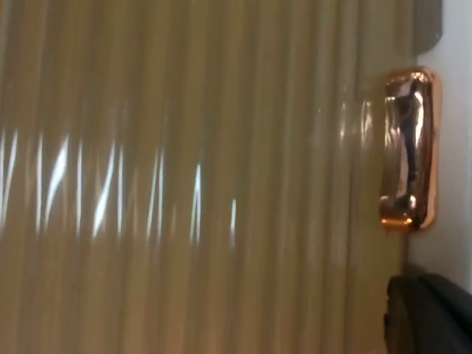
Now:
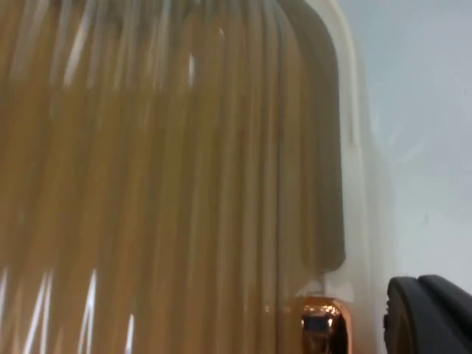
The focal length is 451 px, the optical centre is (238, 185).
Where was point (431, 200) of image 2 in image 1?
out of view
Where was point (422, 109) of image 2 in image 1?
out of view
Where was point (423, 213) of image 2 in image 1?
out of view
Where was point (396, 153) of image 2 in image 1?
out of view
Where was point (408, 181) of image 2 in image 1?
out of view
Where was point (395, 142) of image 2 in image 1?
out of view
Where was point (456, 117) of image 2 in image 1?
out of view
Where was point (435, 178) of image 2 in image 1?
out of view
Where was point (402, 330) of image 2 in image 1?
on the gripper
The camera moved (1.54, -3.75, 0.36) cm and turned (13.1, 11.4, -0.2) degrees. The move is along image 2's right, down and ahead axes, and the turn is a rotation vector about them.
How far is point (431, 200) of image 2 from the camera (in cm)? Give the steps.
Match in image 1: out of view, so can't triangulate
Estimated depth ≈ 26.3 cm
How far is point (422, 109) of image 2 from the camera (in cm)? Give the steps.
Match in image 1: out of view, so can't triangulate
Estimated depth ≈ 28.2 cm
